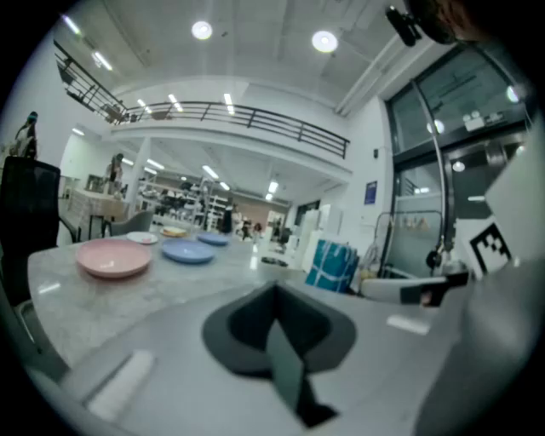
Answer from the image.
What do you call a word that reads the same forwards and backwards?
A palindrome
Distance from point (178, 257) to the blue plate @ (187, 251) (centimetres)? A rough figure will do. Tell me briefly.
About 14 centimetres apart.
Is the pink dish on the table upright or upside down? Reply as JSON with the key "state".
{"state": "upright"}
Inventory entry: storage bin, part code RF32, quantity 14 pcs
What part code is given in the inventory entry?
RF32
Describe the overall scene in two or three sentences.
A wide-angle view shows a bright, white, high-ceilinged indoor space with a railed upper level and many ceiling lights. In the foreground is a pale table with several colourful dishes on it, and part of a gripper is visible at the bottom. Large dark-framed windows stand on the right, and a busy work area stretches away in the background.
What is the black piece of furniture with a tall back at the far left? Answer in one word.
Chair
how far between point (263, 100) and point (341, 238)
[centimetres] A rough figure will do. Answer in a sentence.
That's roughly 413 centimetres.
